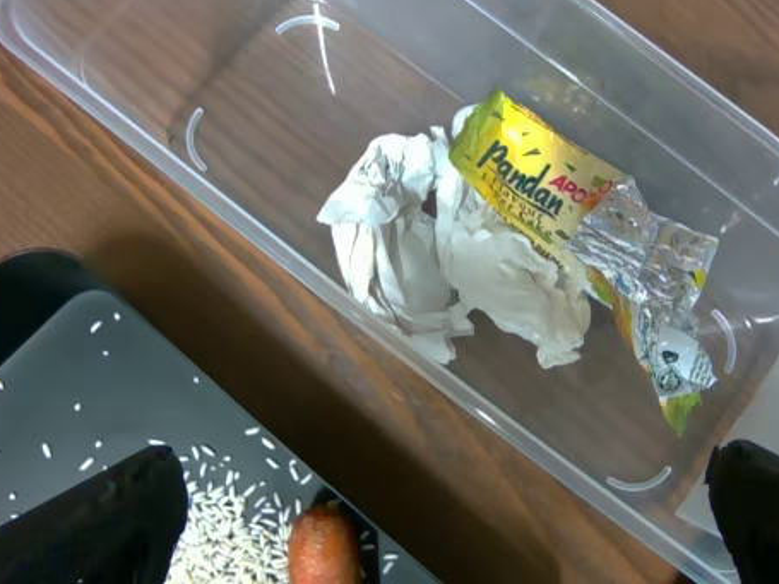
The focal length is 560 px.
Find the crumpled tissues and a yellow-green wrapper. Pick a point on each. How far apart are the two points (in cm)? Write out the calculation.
Crumpled tissues: pixel (440, 266), depth ≈ 24.0 cm
Yellow-green wrapper: pixel (569, 190), depth ≈ 23.8 cm
Gap across the image ≈ 6.4 cm
Depth gap = 24.0 - 23.8 = 0.2 cm
Total distance = sqrt(gap across the image^2 + depth gap^2) = sqrt(6.4^2 + 0.2^2) = 6.4 cm
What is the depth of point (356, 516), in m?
0.24
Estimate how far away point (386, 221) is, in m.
0.21
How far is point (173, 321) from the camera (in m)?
0.25
